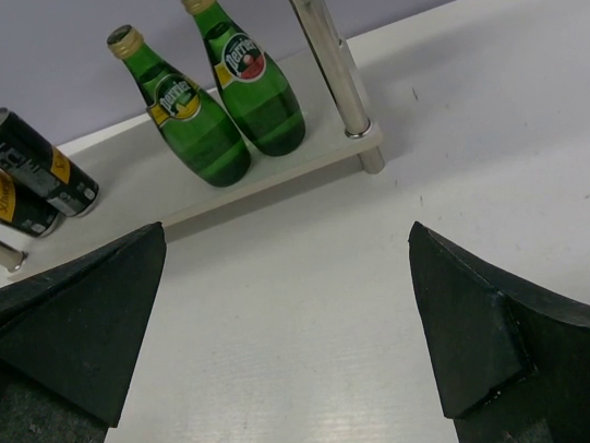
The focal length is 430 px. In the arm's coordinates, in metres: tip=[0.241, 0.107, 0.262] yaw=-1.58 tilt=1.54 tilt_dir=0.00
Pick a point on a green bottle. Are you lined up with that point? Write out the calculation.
Green bottle: at (259, 97)
Going straight down, the gripper lands at: (424, 393)
Gap right in the picture ≈ -0.089 m
Gap up in the picture ≈ 0.236 m
Picture right, in the arm's axes = (cos(yaw), sin(yaw)) = (cos(-1.58), sin(-1.58)) = (-0.009, -1.000)
Picture up, in the arm's axes = (-sin(yaw), cos(yaw)) = (1.000, -0.009)
Move = gap right × picture right + gap up × picture up = -0.089 × (-0.009, -1.000) + 0.236 × (1.000, -0.009) = (0.237, 0.087) m
Target = tip + move = (0.241, 0.107) + (0.237, 0.087) = (0.478, 0.194) m
Length of the move = √(0.237² + 0.087²) = 0.252 m
Lined up (within 0.02 m)? 0.252 ≥ 0.02, so no
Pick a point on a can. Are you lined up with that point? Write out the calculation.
Can: at (1, 136)
Going straight down, the gripper lands at: (424, 393)
Gap right in the picture ≈ -0.364 m
Gap up in the picture ≈ 0.235 m
Picture right, in the arm's axes = (cos(yaw), sin(yaw)) = (cos(-1.58), sin(-1.58)) = (-0.009, -1.000)
Picture up, in the arm's axes = (-sin(yaw), cos(yaw)) = (1.000, -0.009)
Move = gap right × picture right + gap up × picture up = -0.364 × (-0.009, -1.000) + 0.235 × (1.000, -0.009) = (0.238, 0.362) m
Target = tip + move = (0.241, 0.107) + (0.238, 0.362) = (0.479, 0.469) m
Length of the move = √(0.238² + 0.362²) = 0.433 m
Lined up (within 0.02 m)? 0.433 ≥ 0.02, so no
